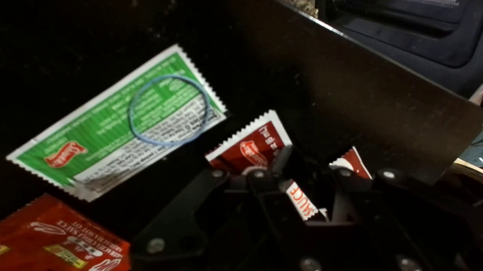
Give me the width of the flat rectangular green-and-white sachet at (117, 125), please.
Roughly 4.4 cm.
The length of the flat rectangular green-and-white sachet at (117, 125) is what?
Roughly 9.5 cm.
distance camera the flat rectangular green-and-white sachet at (117, 125)
Roughly 13.2 cm.
